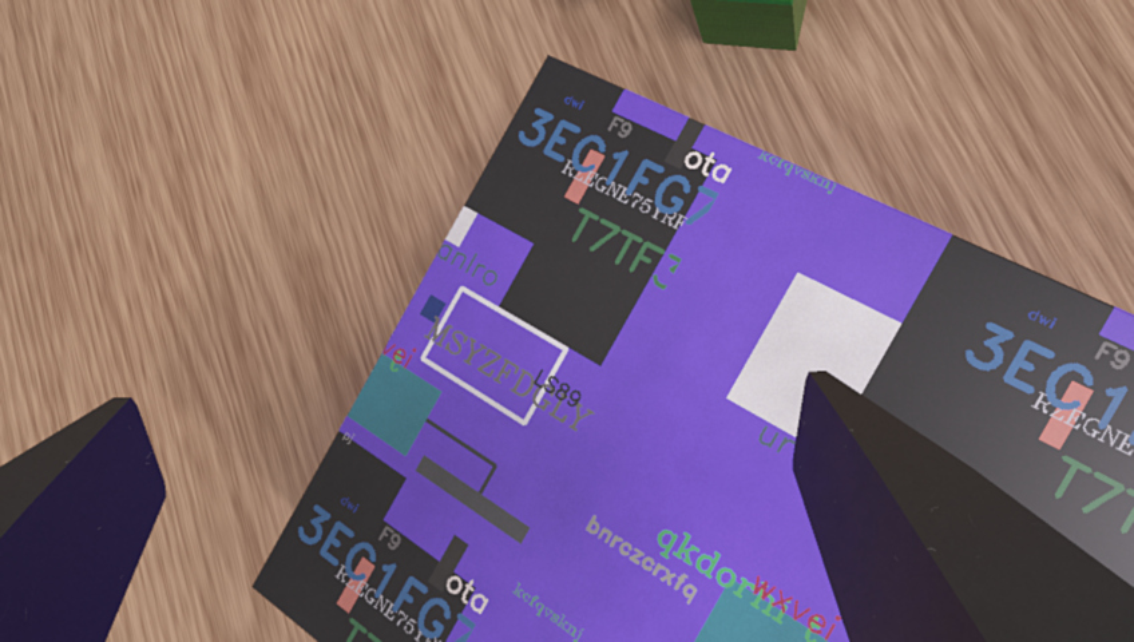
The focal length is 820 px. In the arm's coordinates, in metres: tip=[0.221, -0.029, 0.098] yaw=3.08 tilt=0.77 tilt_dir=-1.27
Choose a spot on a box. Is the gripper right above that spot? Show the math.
Box: at (671, 389)
Where the gripper would land if lowered vertically: (670, 441)
Offset right in the image ≈ 0.002 m
Offset up in the image ≈ 0.016 m
Image right, in the arm's axes = (cos(yaw), sin(yaw)) = (cos(3.08), sin(3.08)) = (-0.998, 0.062)
Image up, in the arm's axes = (-sin(yaw), cos(yaw)) = (-0.062, -0.998)
Move = offset right · image right + offset up · image up = 0.002 · (-0.998, 0.062) + 0.016 · (-0.062, -0.998) = (-0.003, -0.016) m
New position = tip + move = (0.221, -0.029) + (-0.003, -0.016) = (0.218, -0.045) m
Length of the move = √((-0.003)² + (-0.016)²) = 0.016 m
Lined up (within 0.02 m)? 0.016 < 0.02, so yes
